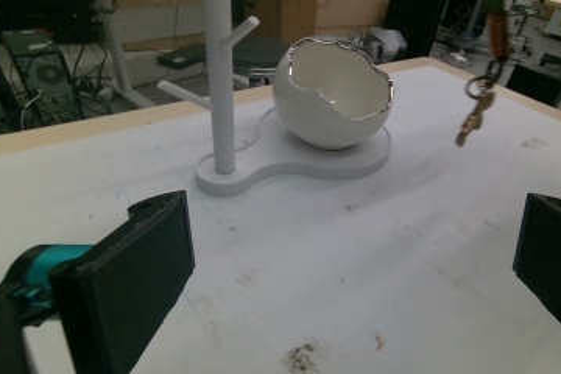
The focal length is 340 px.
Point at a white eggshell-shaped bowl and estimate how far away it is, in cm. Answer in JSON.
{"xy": [332, 88], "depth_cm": 42.6}
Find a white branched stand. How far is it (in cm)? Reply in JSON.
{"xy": [275, 155], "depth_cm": 37.7}
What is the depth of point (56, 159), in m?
0.344
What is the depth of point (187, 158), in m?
0.374
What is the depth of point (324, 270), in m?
0.279
